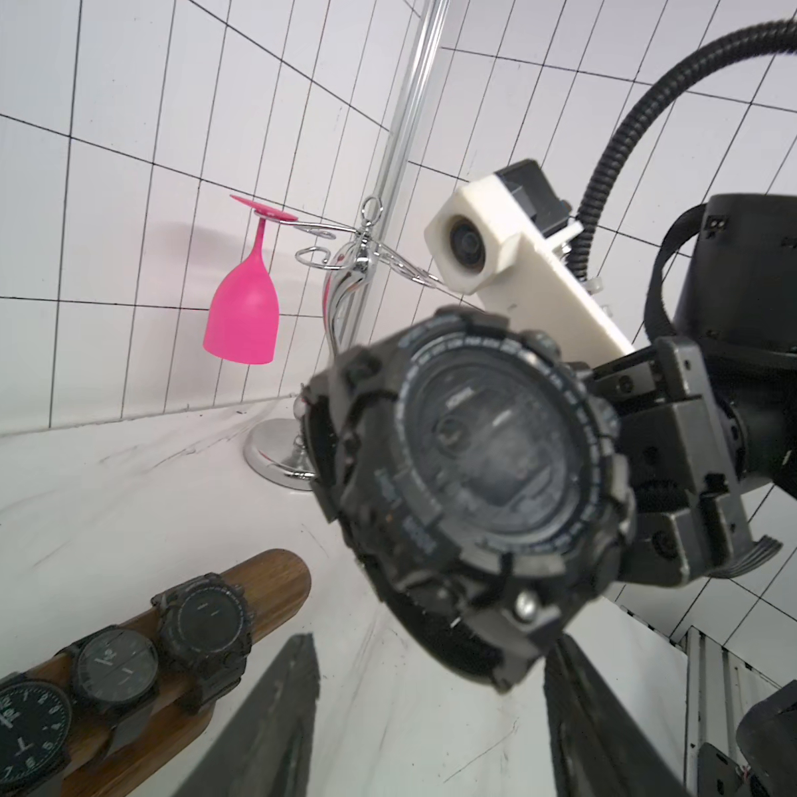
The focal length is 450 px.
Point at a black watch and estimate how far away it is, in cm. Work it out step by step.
Pixel: (207, 623)
Opposite edges: (188, 581), (227, 692)
Span in the image = sqrt((227 - 188)^2 + (692 - 581)^2) = 118 px
Actual span ≈ 6.7 cm
Depth = focal length * actual span / span in the image = 450 * 6.7 / 118 = 25.6 cm
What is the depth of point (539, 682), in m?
0.436
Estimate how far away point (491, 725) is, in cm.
37.8
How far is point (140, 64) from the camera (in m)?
0.453
